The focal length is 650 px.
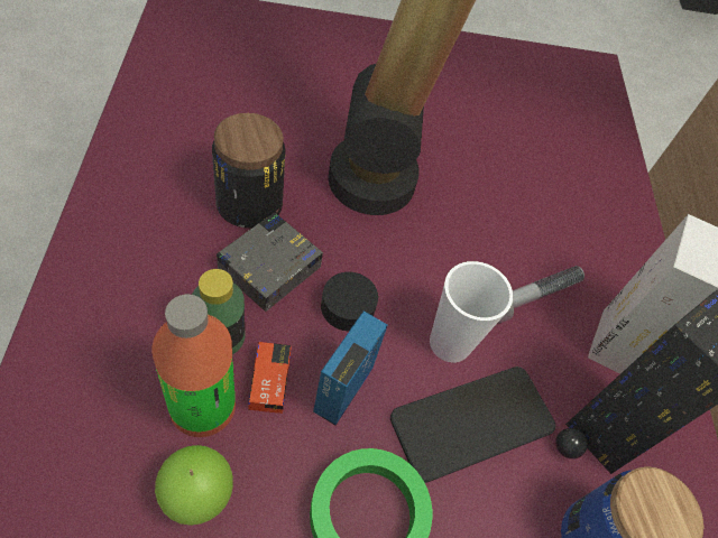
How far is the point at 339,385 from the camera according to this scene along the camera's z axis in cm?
56.2

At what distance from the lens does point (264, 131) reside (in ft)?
2.24

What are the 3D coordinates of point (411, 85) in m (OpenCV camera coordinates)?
(0.052, -0.182, 0.646)

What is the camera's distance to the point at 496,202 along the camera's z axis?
0.82 m

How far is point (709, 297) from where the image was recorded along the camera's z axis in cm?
51.1

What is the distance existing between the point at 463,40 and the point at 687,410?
2.214ft

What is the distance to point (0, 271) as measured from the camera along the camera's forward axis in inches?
59.32

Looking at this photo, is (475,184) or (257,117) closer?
(257,117)

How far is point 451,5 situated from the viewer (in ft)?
1.87

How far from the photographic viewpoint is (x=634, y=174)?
34.92 inches

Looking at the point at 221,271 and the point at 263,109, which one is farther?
the point at 263,109

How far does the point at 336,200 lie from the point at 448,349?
24.0cm

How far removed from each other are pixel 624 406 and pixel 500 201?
1.074 ft

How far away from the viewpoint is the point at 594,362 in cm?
71.3

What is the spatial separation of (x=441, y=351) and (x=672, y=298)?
0.735ft

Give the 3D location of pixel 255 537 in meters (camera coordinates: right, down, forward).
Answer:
(-0.090, 0.234, 0.569)

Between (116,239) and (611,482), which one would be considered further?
(116,239)
